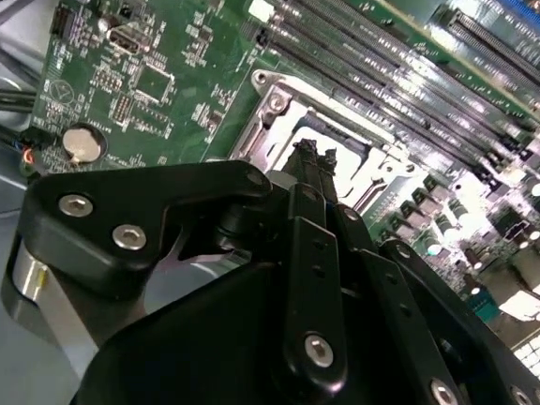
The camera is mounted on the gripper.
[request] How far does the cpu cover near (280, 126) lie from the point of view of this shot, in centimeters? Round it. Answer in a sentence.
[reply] Its depth is about 19 cm.
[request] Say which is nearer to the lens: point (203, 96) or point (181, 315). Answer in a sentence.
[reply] Point (181, 315) sits closer.
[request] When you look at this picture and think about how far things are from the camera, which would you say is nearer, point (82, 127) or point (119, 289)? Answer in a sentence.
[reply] That's point (119, 289).
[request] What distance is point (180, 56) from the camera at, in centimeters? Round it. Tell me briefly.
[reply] Estimated at 18 cm.
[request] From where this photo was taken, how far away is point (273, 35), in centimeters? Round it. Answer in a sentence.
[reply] Point (273, 35) sits about 17 cm away.
